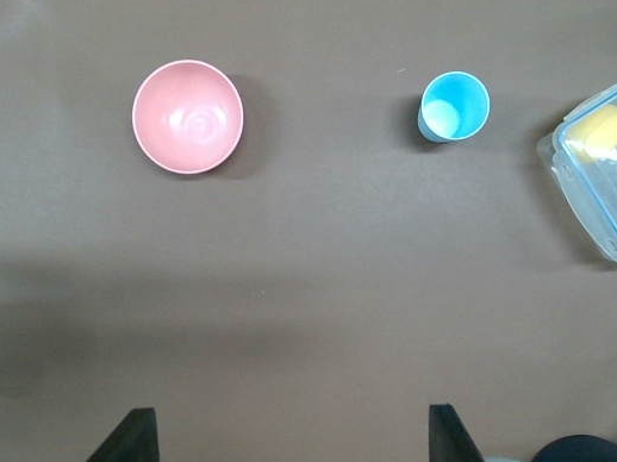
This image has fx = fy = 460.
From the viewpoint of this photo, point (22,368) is 0.63 meters away.
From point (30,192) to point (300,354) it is 0.42 meters.
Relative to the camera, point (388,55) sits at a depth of 0.59 meters.
